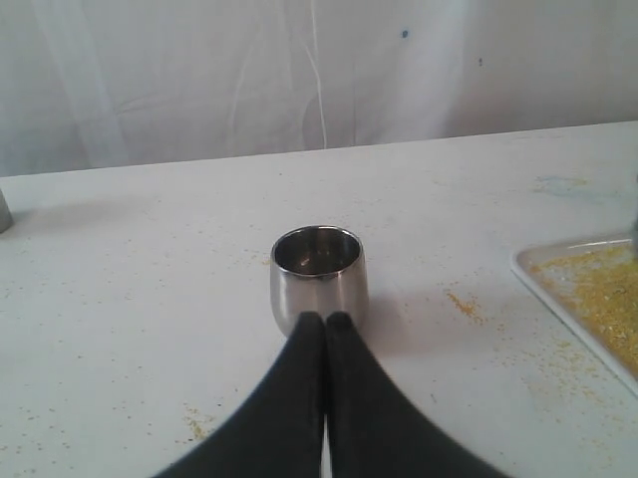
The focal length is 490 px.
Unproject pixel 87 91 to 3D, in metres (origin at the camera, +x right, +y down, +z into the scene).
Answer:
(-0.342, -0.187, 0.735)

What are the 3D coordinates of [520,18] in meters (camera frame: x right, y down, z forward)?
(0.290, -0.284, 0.708)

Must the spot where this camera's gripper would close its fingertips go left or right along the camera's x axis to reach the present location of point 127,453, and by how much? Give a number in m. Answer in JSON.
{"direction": "left", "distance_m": 0.116}

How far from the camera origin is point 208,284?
45.1 cm

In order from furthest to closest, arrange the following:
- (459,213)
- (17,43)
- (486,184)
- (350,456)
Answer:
(17,43)
(486,184)
(459,213)
(350,456)

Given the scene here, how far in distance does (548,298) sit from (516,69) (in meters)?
0.46

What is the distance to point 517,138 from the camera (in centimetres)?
71.3

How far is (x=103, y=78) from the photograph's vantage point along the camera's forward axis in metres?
0.73

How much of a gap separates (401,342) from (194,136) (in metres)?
0.53

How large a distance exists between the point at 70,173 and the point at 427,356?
609 mm

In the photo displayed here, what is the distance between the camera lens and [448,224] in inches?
20.39

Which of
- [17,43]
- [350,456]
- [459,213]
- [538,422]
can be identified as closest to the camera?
[350,456]

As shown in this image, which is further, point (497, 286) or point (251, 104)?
point (251, 104)

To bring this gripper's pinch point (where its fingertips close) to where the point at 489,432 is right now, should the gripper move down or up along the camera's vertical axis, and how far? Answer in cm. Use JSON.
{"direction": "down", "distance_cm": 9.8}

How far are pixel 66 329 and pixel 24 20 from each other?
49.8 cm

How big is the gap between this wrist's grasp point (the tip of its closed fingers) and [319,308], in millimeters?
218

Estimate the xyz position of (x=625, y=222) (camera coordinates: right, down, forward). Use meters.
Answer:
(0.312, 0.006, 0.502)

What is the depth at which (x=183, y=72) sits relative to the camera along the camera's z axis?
28.70 inches

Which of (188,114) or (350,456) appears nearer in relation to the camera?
(350,456)

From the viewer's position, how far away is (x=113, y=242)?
53.3 cm

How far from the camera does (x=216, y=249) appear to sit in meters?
0.51

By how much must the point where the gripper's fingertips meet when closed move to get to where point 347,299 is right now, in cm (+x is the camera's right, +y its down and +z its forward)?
(1.9, 2.5, 22.1)

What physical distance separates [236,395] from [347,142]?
53.0 centimetres

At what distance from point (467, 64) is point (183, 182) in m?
0.45

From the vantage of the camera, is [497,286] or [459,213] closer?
[497,286]

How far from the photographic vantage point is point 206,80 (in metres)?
0.74

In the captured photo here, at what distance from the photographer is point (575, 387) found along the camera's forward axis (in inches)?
12.79
